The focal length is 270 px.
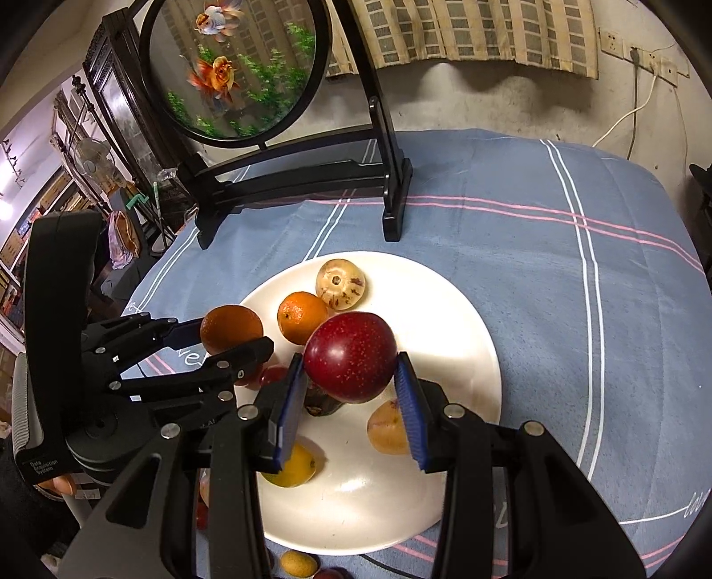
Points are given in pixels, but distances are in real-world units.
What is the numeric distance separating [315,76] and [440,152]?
0.728ft

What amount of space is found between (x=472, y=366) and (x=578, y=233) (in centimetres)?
19.0

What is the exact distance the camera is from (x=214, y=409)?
0.08m

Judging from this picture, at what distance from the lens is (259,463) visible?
0.06 meters

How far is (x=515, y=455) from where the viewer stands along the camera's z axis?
2.38 inches

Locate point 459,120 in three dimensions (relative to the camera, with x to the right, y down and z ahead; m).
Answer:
(0.360, -0.575, 0.742)

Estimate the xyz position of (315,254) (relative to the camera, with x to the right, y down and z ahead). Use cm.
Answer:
(-4.4, -4.3, 32.5)

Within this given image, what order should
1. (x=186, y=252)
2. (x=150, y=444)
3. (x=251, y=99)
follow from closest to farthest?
(x=150, y=444) → (x=251, y=99) → (x=186, y=252)

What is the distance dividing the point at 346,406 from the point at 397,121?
96.3 cm

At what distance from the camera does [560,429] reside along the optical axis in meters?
0.13

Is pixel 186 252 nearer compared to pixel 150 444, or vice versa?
pixel 150 444

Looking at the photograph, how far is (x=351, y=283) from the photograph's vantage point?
23.5 centimetres

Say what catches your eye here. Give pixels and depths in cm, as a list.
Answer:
- red plum [352,363]: 9.9 cm

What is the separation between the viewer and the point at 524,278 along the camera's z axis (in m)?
0.21

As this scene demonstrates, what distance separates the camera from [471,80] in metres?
0.60

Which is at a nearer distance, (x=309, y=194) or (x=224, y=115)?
(x=224, y=115)

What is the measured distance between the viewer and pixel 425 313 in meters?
0.22

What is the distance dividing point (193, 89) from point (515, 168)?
448mm
